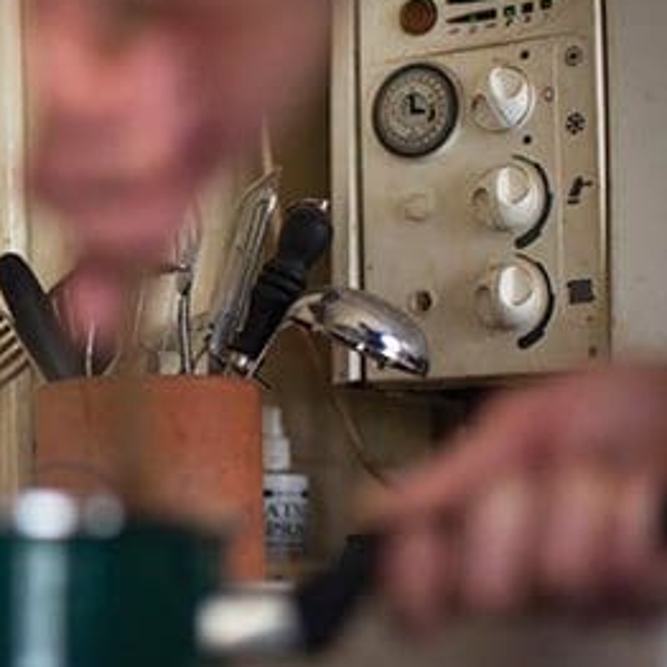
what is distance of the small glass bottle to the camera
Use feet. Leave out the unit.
6
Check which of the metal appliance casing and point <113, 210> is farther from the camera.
metal appliance casing
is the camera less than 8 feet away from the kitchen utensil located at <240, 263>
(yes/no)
Yes.
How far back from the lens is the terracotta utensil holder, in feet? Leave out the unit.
5
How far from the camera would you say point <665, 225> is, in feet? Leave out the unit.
5
